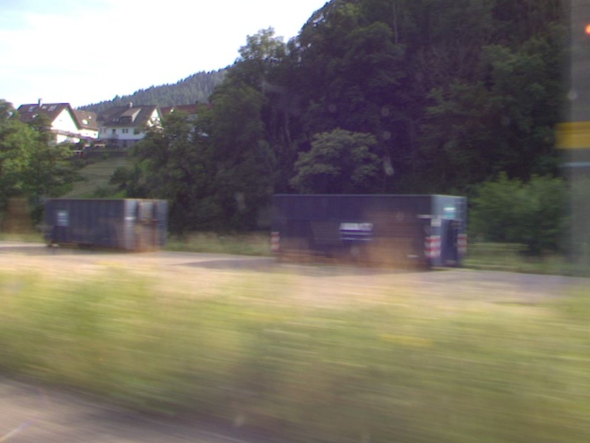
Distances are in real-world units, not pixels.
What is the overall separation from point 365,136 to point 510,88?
17.6m

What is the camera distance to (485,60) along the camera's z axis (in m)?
70.9

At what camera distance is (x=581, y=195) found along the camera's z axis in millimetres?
31512

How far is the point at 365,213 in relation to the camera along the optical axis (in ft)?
75.9

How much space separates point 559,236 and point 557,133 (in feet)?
134

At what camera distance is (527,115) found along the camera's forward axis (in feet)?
236

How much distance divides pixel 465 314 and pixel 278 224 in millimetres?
13875

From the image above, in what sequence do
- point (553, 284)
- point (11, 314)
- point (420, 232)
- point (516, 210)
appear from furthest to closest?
1. point (516, 210)
2. point (420, 232)
3. point (553, 284)
4. point (11, 314)

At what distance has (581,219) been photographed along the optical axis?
104ft

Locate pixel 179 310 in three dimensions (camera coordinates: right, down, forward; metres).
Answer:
(-1.11, 0.83, 6.36)

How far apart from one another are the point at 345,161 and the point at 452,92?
15.2 meters

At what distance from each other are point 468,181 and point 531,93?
12.6 metres

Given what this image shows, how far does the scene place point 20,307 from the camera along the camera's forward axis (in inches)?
261

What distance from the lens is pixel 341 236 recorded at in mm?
23717

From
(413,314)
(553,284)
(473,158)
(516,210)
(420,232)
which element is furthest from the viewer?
(473,158)

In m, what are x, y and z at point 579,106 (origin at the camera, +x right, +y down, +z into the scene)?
(32.49, -12.56, 70.24)

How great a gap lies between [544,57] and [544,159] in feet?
39.9

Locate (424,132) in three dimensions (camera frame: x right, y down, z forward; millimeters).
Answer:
(15687, -10316, 75332)

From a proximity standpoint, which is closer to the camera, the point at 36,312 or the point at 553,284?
the point at 36,312

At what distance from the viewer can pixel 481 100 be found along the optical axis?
7116cm

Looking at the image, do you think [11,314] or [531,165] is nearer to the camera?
[11,314]

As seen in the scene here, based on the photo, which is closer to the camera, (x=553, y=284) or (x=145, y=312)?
(x=145, y=312)

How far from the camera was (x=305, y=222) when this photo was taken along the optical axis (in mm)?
24763
